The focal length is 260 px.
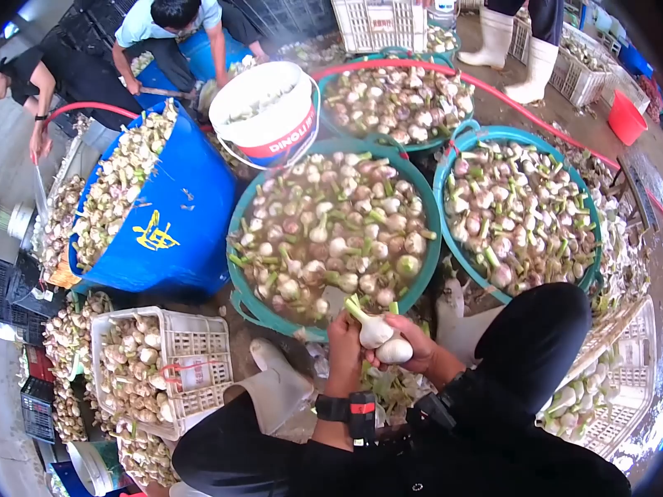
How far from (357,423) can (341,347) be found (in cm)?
11.5

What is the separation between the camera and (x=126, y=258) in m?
0.460

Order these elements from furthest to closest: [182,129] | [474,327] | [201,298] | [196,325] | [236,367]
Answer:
[201,298]
[236,367]
[196,325]
[182,129]
[474,327]

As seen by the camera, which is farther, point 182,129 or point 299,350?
point 299,350

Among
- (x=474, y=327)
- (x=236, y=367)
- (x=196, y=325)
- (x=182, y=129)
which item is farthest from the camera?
(x=236, y=367)

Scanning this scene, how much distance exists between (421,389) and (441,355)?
25.2cm

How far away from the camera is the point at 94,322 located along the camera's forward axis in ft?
2.039

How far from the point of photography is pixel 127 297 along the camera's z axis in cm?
82.6

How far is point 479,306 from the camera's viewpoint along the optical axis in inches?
24.29

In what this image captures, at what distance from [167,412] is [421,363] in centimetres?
58.7

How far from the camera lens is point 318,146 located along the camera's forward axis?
715mm

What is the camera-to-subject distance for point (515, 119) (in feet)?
2.509

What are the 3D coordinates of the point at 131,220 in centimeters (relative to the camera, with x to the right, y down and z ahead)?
(-43.6, -7.0, 43.3)

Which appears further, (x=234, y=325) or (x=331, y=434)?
(x=234, y=325)

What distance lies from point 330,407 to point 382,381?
282 millimetres

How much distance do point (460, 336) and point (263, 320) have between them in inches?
17.34

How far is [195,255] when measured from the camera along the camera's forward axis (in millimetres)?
646

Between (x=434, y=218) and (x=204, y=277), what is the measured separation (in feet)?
2.199

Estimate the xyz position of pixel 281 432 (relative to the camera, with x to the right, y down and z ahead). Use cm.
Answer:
(-14.3, 55.1, 61.0)

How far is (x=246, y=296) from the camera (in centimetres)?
60.3

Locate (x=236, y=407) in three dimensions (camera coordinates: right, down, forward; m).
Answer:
(-0.178, 0.300, 0.392)

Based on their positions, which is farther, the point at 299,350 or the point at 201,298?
the point at 201,298

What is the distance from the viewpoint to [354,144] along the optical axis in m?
0.665
